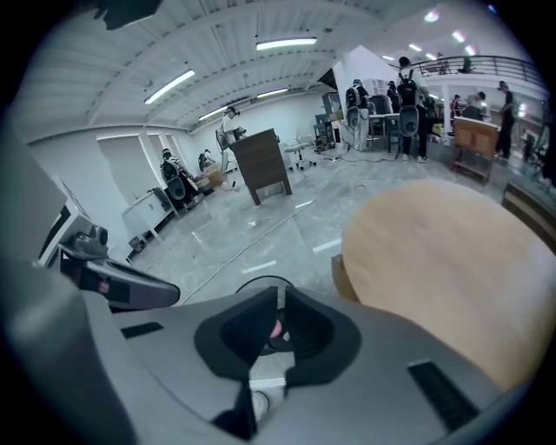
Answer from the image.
Euclidean the surface at (374, 157)–the surface at (173, 243) ... 3.5 metres.
distant one of the surface at (225, 205), the surface at (224, 215) ... The surface at (225, 205).
the surface at (209, 239) vs the surface at (195, 222) farther ... The surface at (195, 222).
the surface at (374, 157) range from camera ... 1.9 metres.
distance from camera to the surface at (173, 243) ... 1.5 metres.
